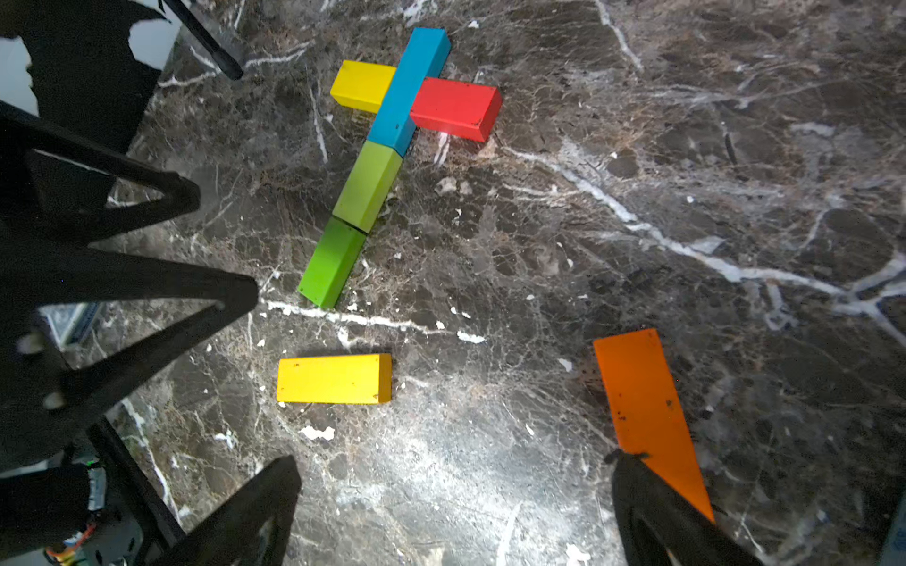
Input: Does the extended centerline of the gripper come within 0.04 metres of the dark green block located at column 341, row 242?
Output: no
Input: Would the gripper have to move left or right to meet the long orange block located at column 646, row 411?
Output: right
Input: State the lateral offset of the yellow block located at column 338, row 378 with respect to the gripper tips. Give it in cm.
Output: left by 7.7 centimetres
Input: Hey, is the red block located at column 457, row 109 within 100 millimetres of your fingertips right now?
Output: no
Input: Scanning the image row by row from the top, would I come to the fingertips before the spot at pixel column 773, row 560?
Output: yes
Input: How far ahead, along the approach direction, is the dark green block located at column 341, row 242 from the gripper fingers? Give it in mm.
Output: 166 millimetres
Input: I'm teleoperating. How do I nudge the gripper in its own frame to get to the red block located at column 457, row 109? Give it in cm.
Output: right by 0.4 centimetres, up by 9.5 centimetres and forward by 18.4 centimetres
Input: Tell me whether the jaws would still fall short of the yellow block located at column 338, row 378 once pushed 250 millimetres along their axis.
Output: no
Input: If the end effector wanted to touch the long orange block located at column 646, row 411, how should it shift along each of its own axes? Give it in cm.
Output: right by 9.1 centimetres, down by 2.5 centimetres and forward by 4.7 centimetres
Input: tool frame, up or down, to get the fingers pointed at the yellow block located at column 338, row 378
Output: down
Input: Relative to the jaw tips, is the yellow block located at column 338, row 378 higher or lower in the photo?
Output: higher
